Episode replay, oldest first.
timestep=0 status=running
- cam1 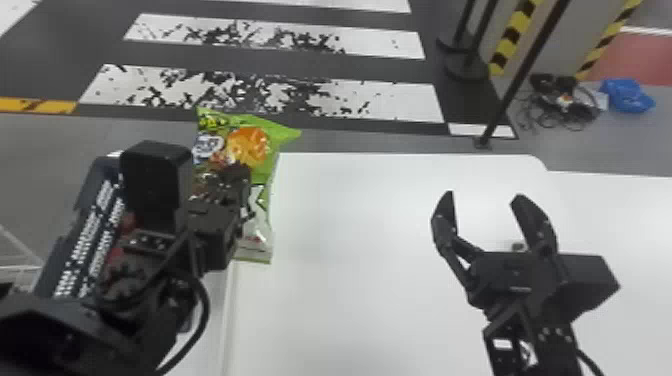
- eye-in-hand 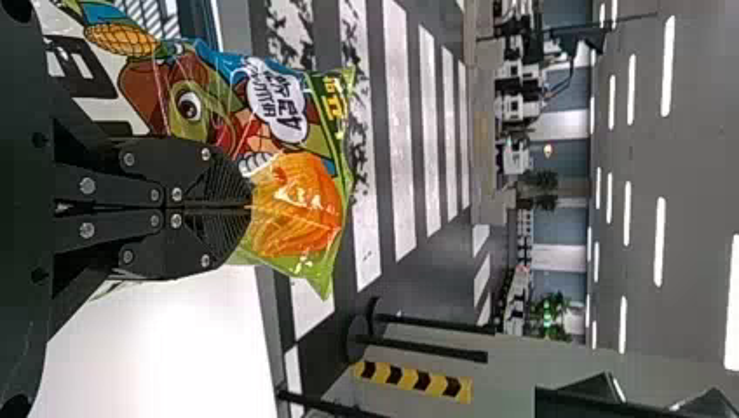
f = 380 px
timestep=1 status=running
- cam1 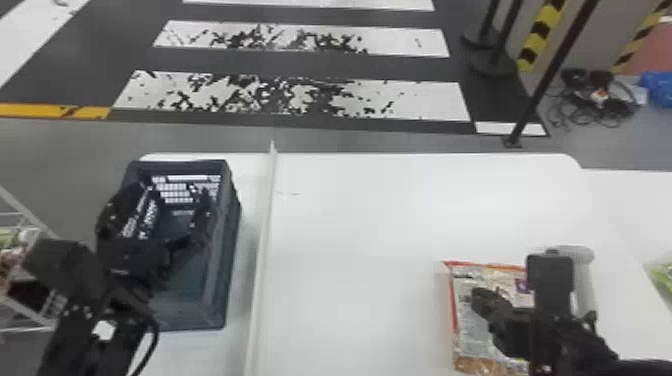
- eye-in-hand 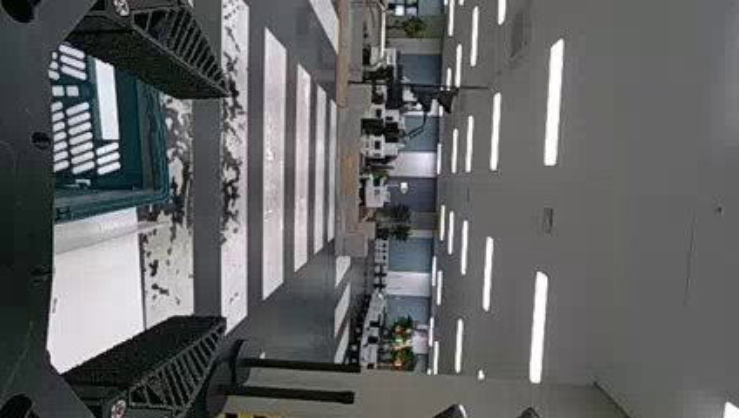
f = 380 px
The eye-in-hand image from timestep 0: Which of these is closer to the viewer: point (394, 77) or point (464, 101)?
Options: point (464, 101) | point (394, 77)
point (394, 77)
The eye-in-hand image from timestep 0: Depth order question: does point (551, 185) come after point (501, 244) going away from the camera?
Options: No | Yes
Yes
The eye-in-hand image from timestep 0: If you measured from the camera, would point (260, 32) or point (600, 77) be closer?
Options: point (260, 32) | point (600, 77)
point (260, 32)
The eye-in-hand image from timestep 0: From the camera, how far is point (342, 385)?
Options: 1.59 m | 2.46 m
2.46 m
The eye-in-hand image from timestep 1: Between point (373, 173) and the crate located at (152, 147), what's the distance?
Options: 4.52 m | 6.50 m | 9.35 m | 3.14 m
9.35 m
